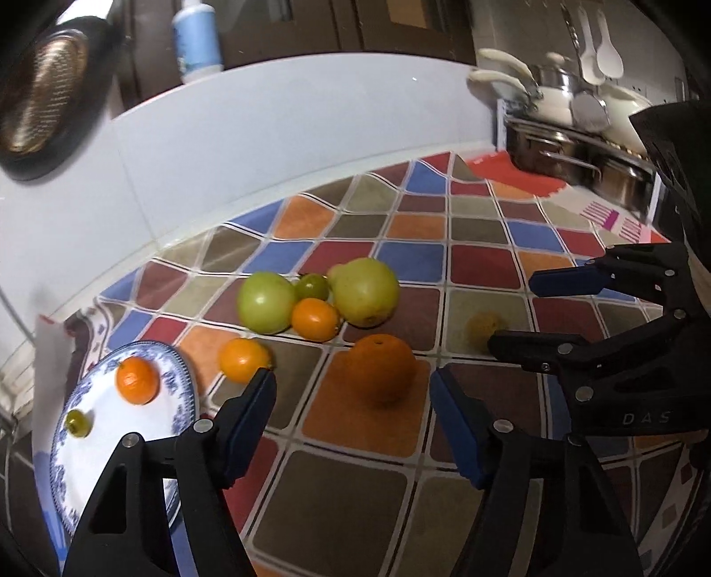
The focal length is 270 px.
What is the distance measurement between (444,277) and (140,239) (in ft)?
1.239

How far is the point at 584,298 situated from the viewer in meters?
0.186

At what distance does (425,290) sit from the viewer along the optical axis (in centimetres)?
22.8

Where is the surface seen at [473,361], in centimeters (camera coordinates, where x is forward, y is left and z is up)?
(16.7, -8.1, -4.0)

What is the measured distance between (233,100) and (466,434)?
0.396 metres

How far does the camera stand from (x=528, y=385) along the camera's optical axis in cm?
14.5

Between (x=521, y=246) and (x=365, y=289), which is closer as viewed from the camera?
(x=365, y=289)

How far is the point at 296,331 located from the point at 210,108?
30.2 centimetres

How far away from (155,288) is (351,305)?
0.928ft

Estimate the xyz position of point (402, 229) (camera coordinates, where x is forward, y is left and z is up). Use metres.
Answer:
(0.316, -0.061, 0.087)

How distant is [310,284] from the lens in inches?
8.68

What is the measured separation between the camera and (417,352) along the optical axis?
7.16 inches

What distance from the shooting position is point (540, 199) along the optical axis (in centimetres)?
33.8

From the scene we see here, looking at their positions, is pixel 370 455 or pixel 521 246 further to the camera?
pixel 521 246

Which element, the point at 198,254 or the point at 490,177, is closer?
the point at 198,254

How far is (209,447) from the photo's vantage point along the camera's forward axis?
0.065 meters

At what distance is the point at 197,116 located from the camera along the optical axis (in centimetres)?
24.2
